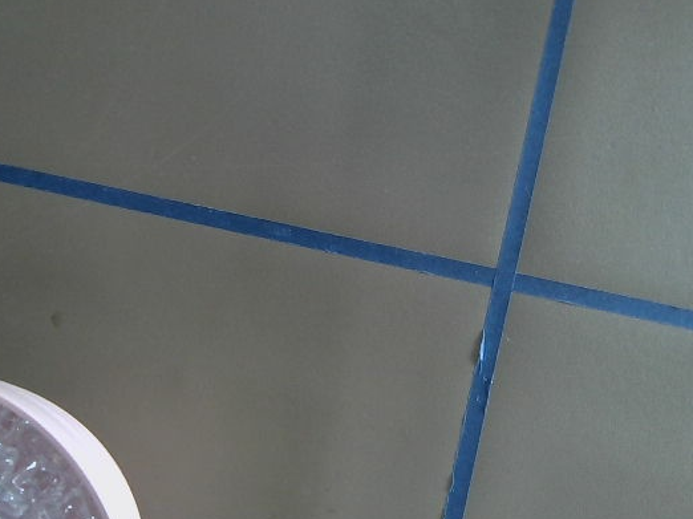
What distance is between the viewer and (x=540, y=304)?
331 mm

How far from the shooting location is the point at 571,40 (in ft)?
1.12

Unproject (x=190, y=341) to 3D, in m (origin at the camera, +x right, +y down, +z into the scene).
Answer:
(-0.085, 0.045, 0.330)

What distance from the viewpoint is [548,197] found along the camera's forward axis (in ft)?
1.10

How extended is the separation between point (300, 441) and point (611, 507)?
167mm

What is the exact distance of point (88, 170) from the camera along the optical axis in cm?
33.7

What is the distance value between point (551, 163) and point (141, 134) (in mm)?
224

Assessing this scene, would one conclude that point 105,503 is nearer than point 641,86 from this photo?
Yes

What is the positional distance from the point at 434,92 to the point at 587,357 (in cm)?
16.4

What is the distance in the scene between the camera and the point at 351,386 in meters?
0.33

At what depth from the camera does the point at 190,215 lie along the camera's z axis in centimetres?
33.5

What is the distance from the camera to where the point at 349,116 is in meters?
0.34

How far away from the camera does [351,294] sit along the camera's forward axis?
0.33 m

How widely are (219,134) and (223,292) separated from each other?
0.09 metres

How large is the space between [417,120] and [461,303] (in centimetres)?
10.2

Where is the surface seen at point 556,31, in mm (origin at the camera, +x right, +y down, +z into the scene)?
(114, -124, 341)

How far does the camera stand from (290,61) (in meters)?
0.34

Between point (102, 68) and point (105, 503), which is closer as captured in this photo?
point (105, 503)

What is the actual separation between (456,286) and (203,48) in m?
0.19

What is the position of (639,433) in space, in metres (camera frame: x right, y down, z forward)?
(0.154, 0.092, 0.327)
